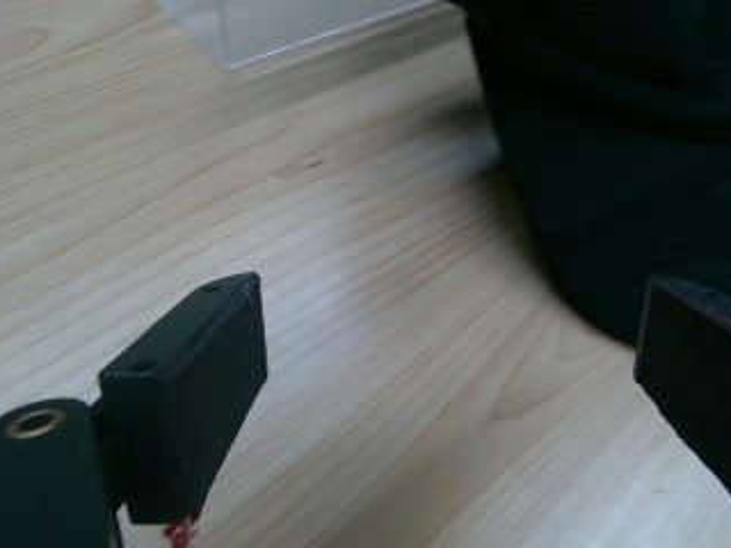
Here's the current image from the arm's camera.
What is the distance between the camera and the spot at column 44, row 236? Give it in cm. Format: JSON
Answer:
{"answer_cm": 15.9}
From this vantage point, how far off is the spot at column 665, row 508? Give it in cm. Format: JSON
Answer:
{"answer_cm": 13.5}
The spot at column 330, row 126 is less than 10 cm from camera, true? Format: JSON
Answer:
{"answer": false}
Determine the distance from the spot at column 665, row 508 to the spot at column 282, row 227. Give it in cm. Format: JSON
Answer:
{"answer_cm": 14.5}
